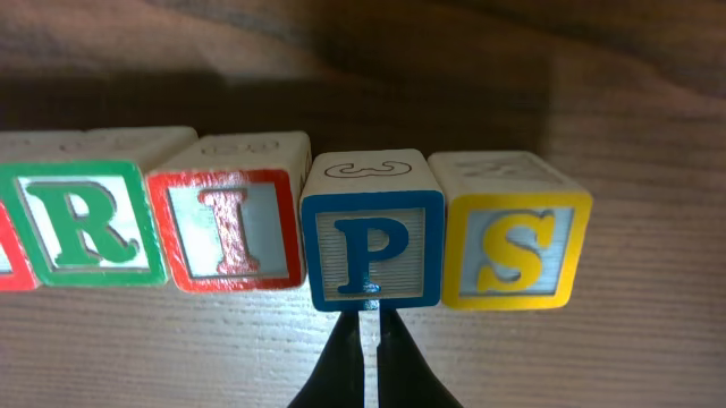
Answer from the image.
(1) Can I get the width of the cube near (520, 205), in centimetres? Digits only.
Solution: 3.0
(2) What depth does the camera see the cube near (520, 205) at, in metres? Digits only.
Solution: 0.076
